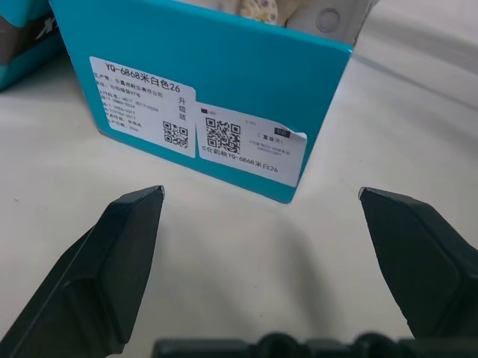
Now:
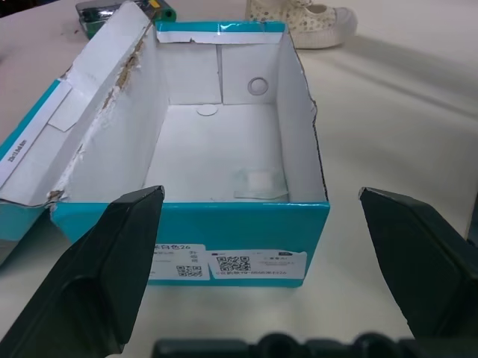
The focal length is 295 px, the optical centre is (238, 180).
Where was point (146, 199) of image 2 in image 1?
on the gripper
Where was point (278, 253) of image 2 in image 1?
moved
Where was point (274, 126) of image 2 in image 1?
hidden
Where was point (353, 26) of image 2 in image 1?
out of view
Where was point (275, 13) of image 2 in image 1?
out of view
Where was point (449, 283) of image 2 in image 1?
on the gripper
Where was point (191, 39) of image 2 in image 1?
out of view
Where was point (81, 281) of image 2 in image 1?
on the gripper
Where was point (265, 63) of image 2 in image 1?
out of view
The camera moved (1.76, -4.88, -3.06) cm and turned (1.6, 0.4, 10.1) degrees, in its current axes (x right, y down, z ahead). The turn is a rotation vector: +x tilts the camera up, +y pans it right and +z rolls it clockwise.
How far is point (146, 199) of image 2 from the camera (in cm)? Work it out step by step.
Same point in image 1: it moves with the camera, so can't triangulate
Estimated depth: about 8.5 cm
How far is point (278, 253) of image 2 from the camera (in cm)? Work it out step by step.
Same point in image 1: it moved, so can't triangulate
Estimated depth: about 15.5 cm
